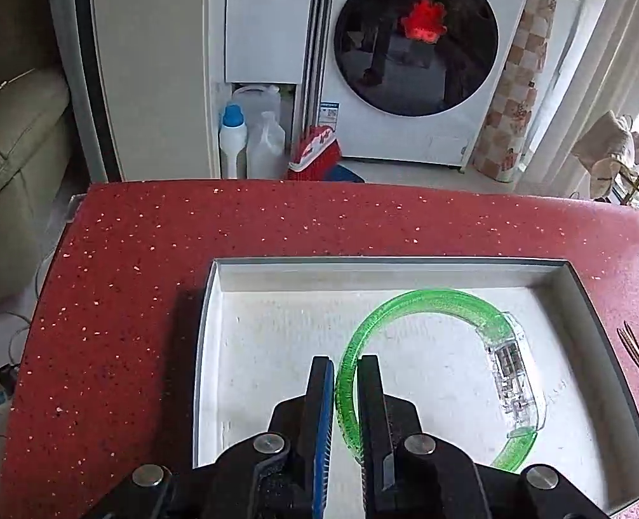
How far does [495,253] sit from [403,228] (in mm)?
92

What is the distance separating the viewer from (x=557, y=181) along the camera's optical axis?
1.132m

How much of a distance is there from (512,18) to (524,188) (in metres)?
0.631

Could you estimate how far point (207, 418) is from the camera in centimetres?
20.4

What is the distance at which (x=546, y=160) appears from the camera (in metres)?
1.162

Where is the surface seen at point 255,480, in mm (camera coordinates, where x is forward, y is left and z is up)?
(65, 13, -41)

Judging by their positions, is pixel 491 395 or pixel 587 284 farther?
pixel 587 284

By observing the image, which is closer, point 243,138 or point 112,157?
point 112,157

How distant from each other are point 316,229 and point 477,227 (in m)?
0.161

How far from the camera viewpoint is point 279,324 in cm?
27.1

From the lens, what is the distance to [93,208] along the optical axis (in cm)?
33.8

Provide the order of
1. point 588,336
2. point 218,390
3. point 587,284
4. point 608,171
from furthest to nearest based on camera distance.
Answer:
1. point 608,171
2. point 587,284
3. point 588,336
4. point 218,390

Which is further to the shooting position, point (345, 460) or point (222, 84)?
point (222, 84)

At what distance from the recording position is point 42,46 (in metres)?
0.711

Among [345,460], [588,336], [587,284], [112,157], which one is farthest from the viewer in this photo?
[112,157]

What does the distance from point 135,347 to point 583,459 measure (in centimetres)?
33.3

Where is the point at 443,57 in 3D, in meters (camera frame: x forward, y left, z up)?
(1.026, -0.363, 0.611)

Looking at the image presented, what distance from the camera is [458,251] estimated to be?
0.340 m

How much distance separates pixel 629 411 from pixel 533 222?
23.4 cm

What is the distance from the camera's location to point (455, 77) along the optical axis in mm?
1079

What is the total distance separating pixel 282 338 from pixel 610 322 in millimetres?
307

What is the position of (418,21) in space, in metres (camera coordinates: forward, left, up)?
(0.940, -0.270, 0.679)

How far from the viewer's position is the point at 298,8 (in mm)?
939
